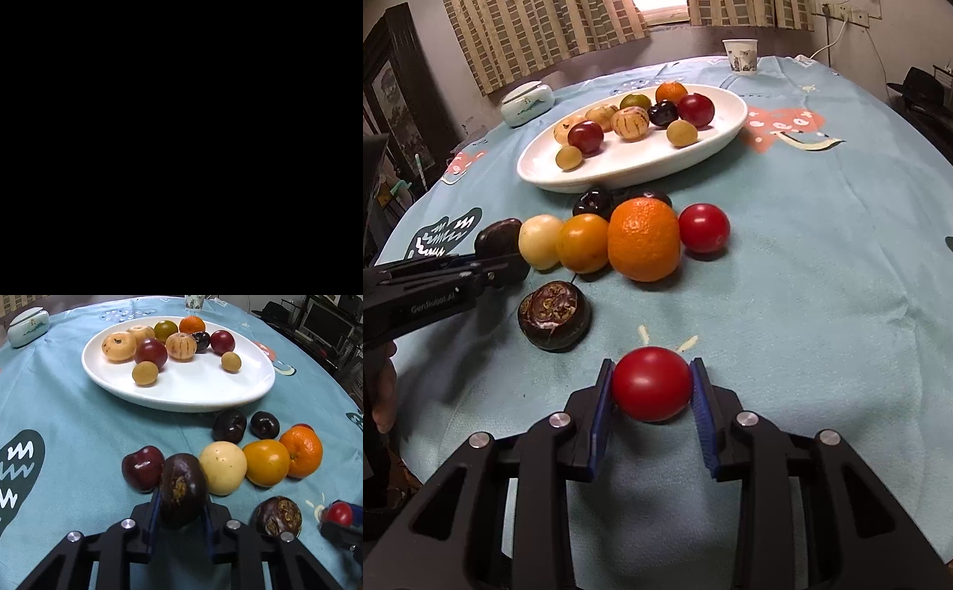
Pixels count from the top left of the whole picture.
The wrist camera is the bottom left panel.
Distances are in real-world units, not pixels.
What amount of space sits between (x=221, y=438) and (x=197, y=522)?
0.071 m

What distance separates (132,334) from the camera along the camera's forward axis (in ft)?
0.694

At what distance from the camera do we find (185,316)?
389 mm

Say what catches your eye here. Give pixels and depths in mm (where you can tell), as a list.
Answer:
- tablecloth [63, 423]: 151 mm
- plate [253, 388]
- lidded jar [29, 328]
- cup [194, 299]: 412 mm

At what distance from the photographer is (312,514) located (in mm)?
124

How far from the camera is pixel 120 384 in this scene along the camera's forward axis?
18.1 centimetres

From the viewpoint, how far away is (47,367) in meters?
0.207

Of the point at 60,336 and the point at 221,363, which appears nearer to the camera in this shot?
the point at 221,363

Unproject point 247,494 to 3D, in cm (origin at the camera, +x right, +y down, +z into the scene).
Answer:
(5.2, 4.1, 13.1)

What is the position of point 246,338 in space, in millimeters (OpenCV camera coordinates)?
(111, -176, 254)

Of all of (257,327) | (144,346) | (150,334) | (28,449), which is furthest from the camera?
(257,327)

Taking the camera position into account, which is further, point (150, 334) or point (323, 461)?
point (150, 334)

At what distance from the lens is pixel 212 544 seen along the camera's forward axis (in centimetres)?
6.9

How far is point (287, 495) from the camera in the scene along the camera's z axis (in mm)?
135

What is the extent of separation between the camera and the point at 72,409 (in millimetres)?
162

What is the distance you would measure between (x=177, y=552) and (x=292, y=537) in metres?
0.073

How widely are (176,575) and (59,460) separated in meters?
0.129

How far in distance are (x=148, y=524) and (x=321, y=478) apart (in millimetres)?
182
